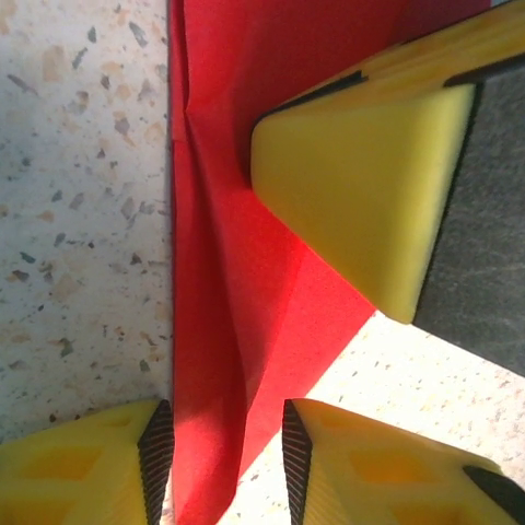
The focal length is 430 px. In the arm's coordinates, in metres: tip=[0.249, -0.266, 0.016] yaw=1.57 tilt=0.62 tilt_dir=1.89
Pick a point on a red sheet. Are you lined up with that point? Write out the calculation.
Red sheet: pixel (266, 316)
Spot straight below the gripper: (209, 404)
Offset right in the image ≈ 0.015 m
Offset up in the image ≈ 0.019 m
Image right, in the arm's axes = (cos(yaw), sin(yaw)) = (cos(1.57), sin(1.57)) = (0.001, 1.000)
Image up, in the arm's axes = (-sin(yaw), cos(yaw)) = (-1.000, 0.001)
Move = offset right · image right + offset up · image up = 0.015 · (0.001, 1.000) + 0.019 · (-1.000, 0.001) = (-0.019, 0.015) m
Target = tip + move = (0.249, -0.266) + (-0.019, 0.015) = (0.230, -0.251) m
Length of the move = √((-0.019)² + 0.015²) = 0.024 m
Lined up (within 0.02 m)? 0.024 ≥ 0.02, so no
